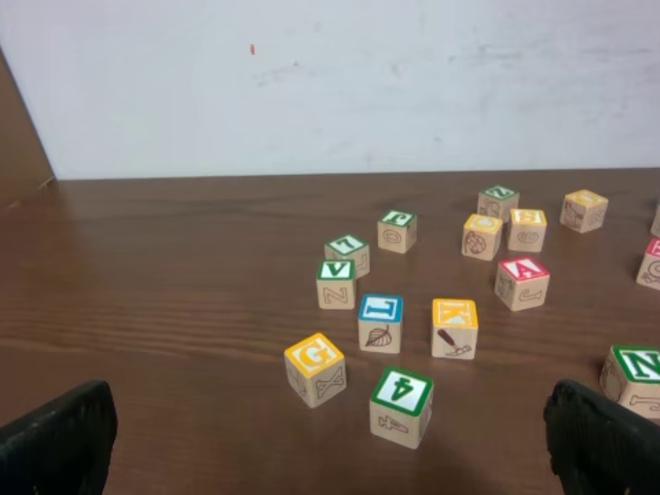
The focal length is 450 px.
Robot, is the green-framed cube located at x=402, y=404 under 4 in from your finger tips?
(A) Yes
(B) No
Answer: B
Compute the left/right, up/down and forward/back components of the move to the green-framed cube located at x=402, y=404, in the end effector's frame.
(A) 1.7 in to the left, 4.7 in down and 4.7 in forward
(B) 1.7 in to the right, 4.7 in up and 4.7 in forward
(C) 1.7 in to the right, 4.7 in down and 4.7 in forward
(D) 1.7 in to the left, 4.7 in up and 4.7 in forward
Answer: C
